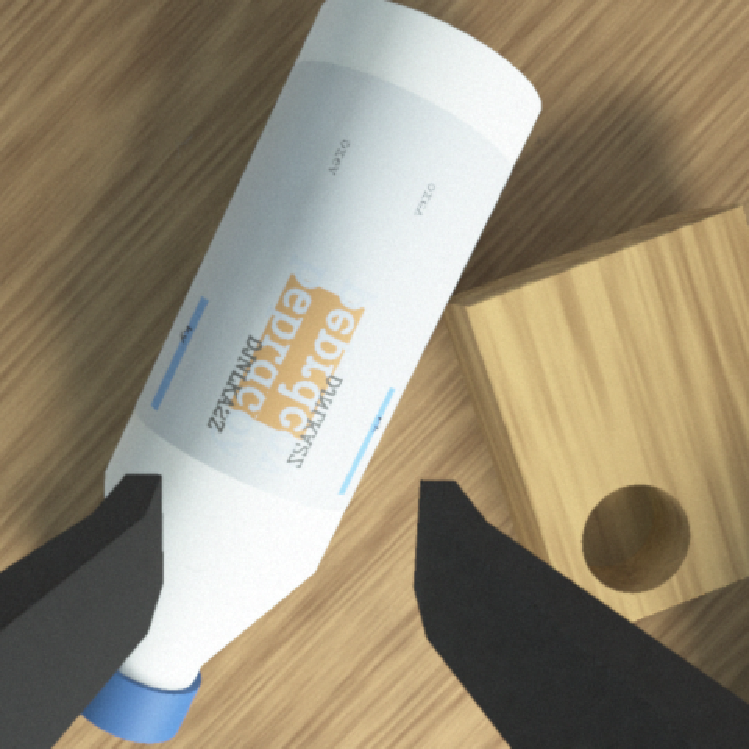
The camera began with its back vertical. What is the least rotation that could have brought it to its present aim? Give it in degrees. 79 deg
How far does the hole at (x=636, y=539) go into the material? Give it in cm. 1.9 centimeters
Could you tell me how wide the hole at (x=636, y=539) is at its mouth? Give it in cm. 2.8 centimeters
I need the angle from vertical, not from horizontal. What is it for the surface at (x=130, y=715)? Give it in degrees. 86 deg
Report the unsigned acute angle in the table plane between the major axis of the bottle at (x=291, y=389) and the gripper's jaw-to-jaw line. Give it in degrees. 66 deg
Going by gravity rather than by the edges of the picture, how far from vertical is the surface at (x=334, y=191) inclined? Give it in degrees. 71 deg
